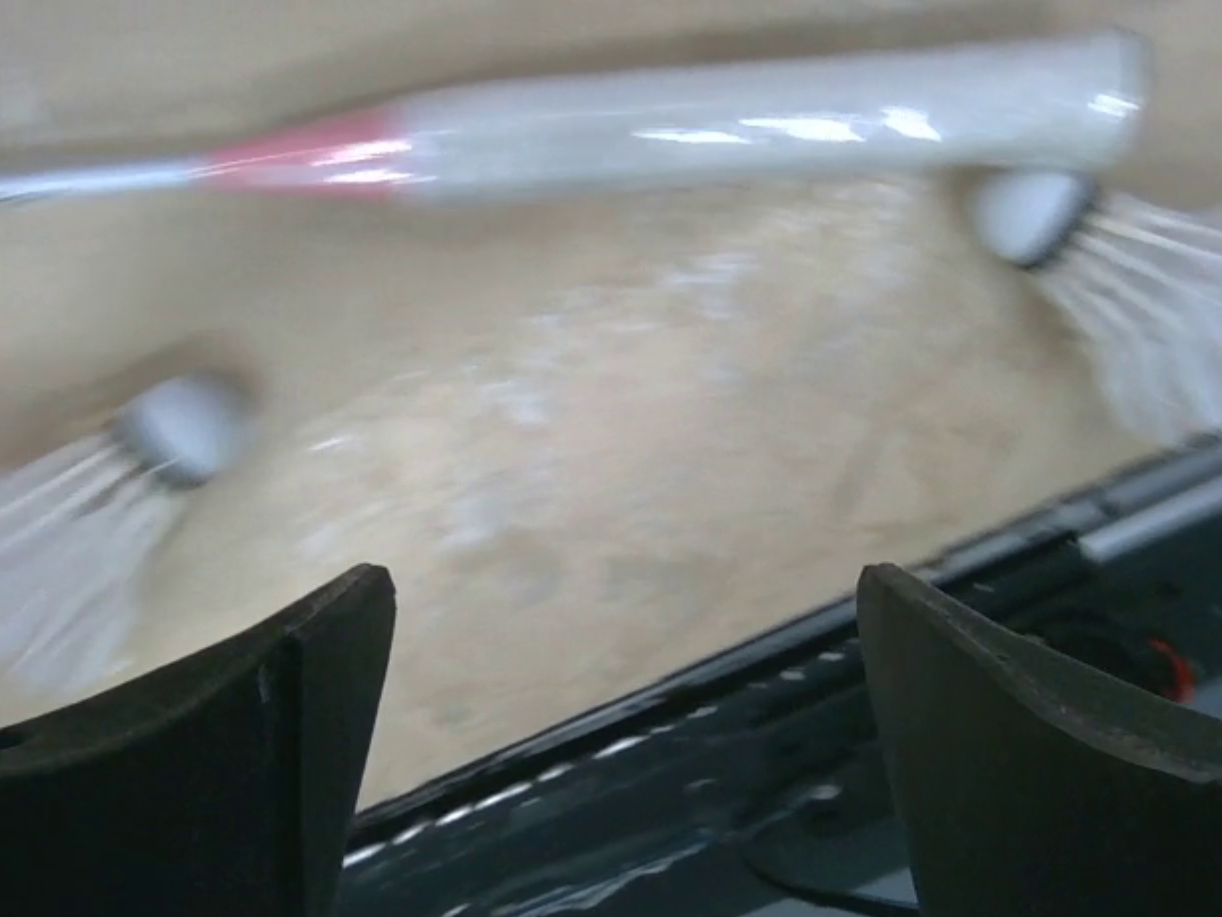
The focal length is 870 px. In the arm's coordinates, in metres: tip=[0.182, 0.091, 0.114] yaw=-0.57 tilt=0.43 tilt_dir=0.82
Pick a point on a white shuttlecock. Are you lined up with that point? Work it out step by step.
White shuttlecock: pixel (1203, 298)
Where the gripper would land: (597, 369)
Offset right in the image ≈ 0.144 m
Offset up in the image ≈ 0.029 m
Image right, in the arm's axes = (cos(yaw), sin(yaw)) = (cos(-0.57), sin(-0.57)) = (0.842, -0.540)
Image up, in the arm's axes = (-sin(yaw), cos(yaw)) = (0.540, 0.842)
Move = offset right × image right + offset up × image up = 0.144 × (0.842, -0.540) + 0.029 × (0.540, 0.842) = (0.137, -0.053) m
Goal = tip + move = (0.182, 0.091) + (0.137, -0.053) = (0.319, 0.038) m
Distance to move = √(0.137² + (-0.053)²) = 0.147 m
Lined up (within 0.02 m)? 0.147 ≥ 0.02, so no
